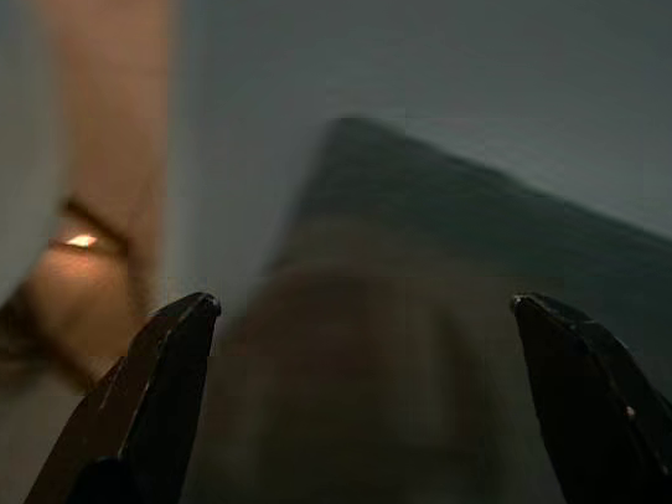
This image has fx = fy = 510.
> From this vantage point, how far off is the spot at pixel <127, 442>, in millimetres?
I'd estimate 66 millimetres.
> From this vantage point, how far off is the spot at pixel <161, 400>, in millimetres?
I'd estimate 76 millimetres.
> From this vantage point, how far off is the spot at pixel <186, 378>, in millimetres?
I'd estimate 88 millimetres.
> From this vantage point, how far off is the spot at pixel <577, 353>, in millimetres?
I'd estimate 85 millimetres.
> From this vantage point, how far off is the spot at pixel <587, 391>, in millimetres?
I'd estimate 82 millimetres.
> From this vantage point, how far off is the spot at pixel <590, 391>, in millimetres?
I'd estimate 81 millimetres.
